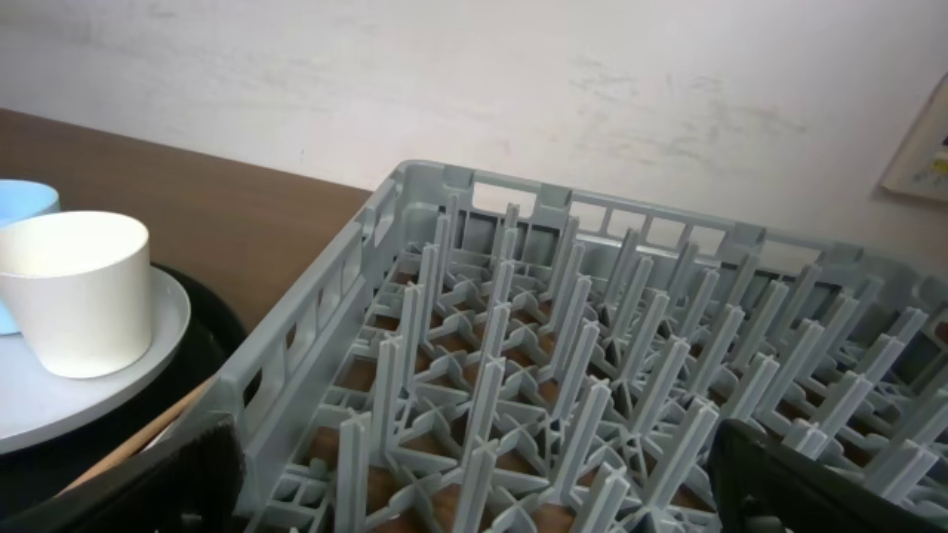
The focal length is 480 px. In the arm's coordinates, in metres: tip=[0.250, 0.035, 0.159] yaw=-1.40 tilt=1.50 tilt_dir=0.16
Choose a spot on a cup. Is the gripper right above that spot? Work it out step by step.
Cup: pixel (74, 253)
Where the gripper would land: below the image
Offset right in the image ≈ -0.240 m
Offset up in the image ≈ 0.201 m
Image right, in the arm's axes = (cos(yaw), sin(yaw)) = (cos(-1.40), sin(-1.40)) = (0.170, -0.985)
Image up, in the arm's axes = (-sin(yaw), cos(yaw)) = (0.985, 0.170)
Move = offset right × image right + offset up × image up = -0.240 × (0.170, -0.985) + 0.201 × (0.985, 0.170) = (0.157, 0.271) m
Target = tip + move = (0.250, 0.035) + (0.157, 0.271) = (0.407, 0.306) m
Length of the move = √(0.157² + 0.271²) = 0.313 m
Lined up (within 0.02 m)? 0.313 ≥ 0.02, so no
